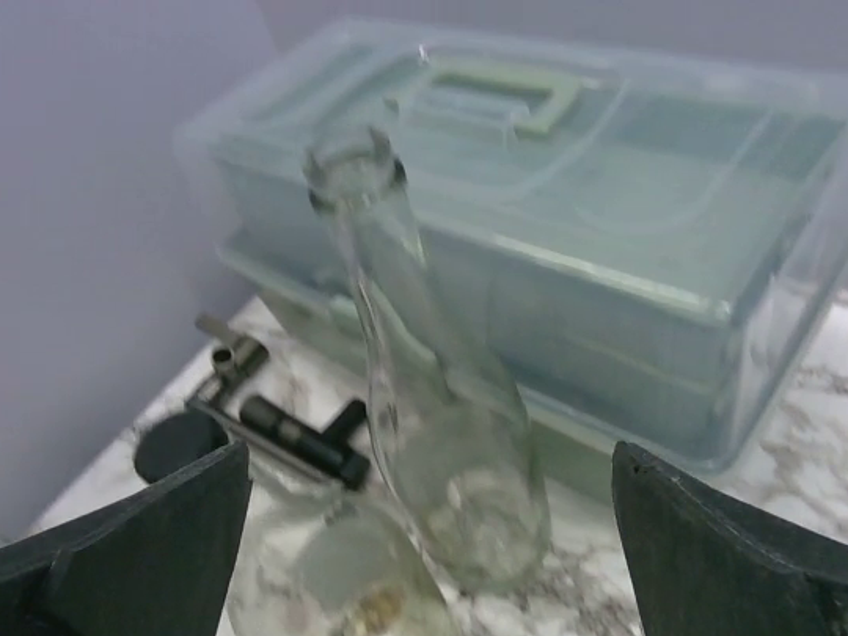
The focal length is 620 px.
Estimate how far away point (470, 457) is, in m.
0.29
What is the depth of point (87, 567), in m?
0.09
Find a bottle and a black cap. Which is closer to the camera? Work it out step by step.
Bottle: at (456, 459), depth ≈ 29.1 cm
Black cap: at (187, 435), depth ≈ 19.3 cm
Compare the depths: 19.3 < 29.1
Closer to the camera: black cap
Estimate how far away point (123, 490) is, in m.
0.51
